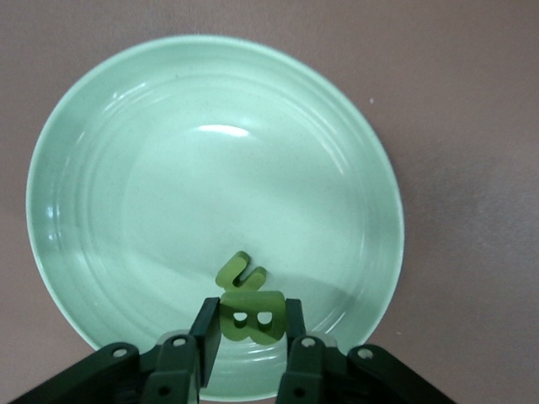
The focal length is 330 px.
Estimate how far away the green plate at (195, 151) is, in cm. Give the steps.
True span ≈ 18.9 cm
Edge pixels: (27, 193), (398, 193)
Apparent span = 398 − 27 = 371 px
Distance from the camera = focal length × true span / apparent span = 330 × 18.9 / 371 = 16.8 cm
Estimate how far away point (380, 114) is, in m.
0.17
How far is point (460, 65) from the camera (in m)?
0.16
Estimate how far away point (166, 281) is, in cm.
20.4
